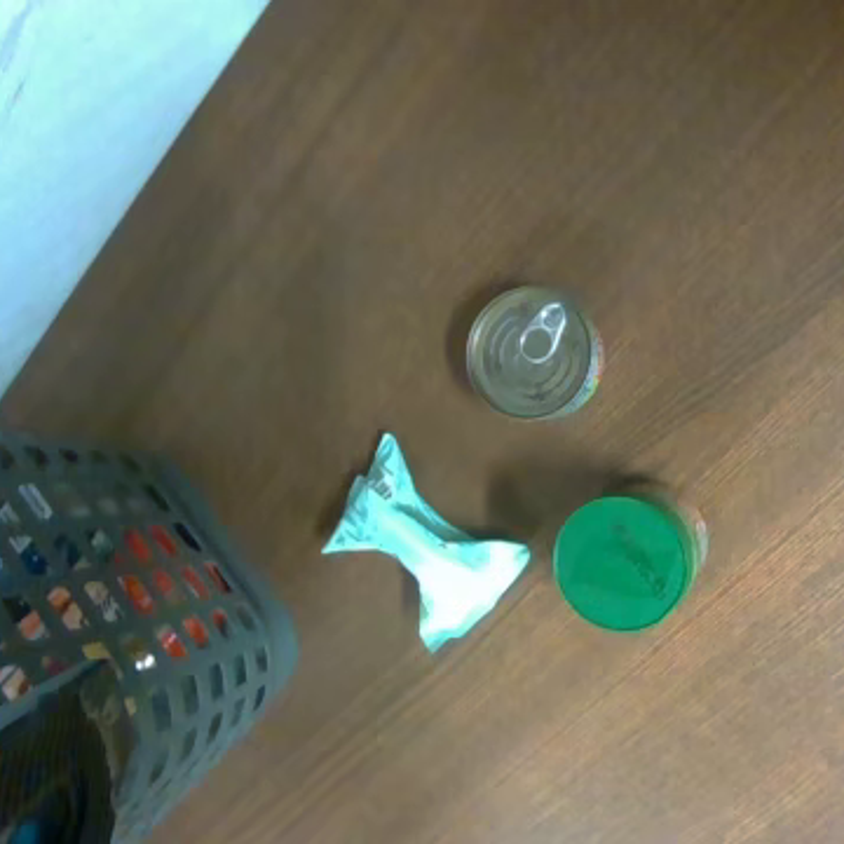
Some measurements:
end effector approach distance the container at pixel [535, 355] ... 33.8 centimeters
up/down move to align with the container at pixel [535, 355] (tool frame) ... Down by 7.6 centimeters
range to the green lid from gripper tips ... 27.6 centimeters
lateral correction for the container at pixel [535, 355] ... Right by 0.6 centimeters
